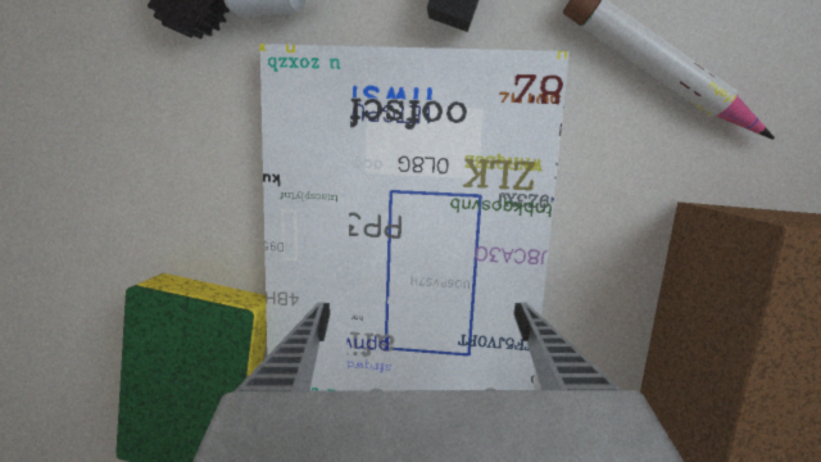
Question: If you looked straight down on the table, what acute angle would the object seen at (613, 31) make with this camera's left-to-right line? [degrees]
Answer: 33 deg.

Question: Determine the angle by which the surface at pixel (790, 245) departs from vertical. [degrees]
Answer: 90 deg.

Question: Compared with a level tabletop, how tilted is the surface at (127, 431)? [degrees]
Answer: 0 deg.

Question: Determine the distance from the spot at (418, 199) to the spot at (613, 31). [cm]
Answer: 13 cm.

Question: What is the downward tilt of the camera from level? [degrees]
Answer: 78 deg.

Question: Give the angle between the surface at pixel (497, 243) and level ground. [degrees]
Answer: 0 deg.

